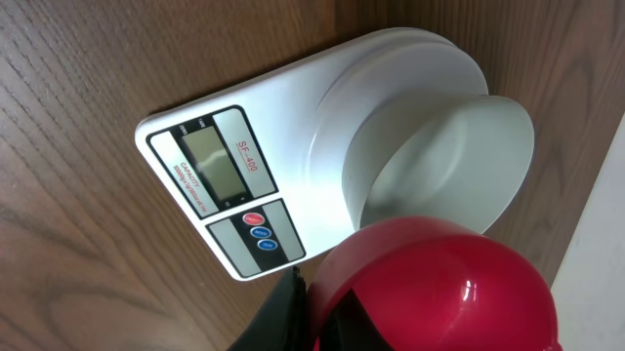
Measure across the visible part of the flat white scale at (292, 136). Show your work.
Real span ≈ 20.0 cm
Opposite edges: (191, 221), (512, 100)
Apparent span = sqrt((512 - 191)^2 + (221 - 100)^2) = 343 px
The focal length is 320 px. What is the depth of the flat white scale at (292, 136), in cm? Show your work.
Depth = focal length * real span / apparent span = 320 * 20.0 / 343 = 18.7 cm
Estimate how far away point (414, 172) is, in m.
0.226
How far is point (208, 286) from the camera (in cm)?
26.9
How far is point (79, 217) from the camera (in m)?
0.195
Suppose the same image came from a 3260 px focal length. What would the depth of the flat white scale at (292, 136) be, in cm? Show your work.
Depth = focal length * real span / apparent span = 3260 * 20.0 / 343 = 190.1 cm
